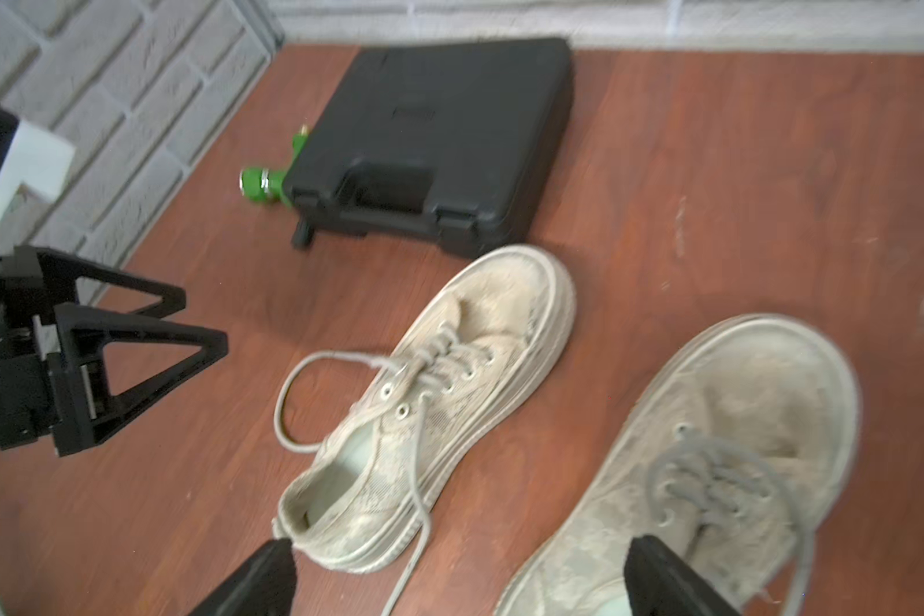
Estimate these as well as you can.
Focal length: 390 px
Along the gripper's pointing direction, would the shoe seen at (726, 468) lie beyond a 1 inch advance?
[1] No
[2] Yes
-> 2
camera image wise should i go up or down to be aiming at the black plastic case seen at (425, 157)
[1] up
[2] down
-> 1
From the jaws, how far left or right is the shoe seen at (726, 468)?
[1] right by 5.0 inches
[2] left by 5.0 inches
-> 1
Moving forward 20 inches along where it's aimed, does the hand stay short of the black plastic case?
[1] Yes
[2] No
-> 2
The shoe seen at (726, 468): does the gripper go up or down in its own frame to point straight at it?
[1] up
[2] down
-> 2
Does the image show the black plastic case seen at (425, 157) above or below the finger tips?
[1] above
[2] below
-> 1
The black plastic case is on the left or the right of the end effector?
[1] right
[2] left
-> 2
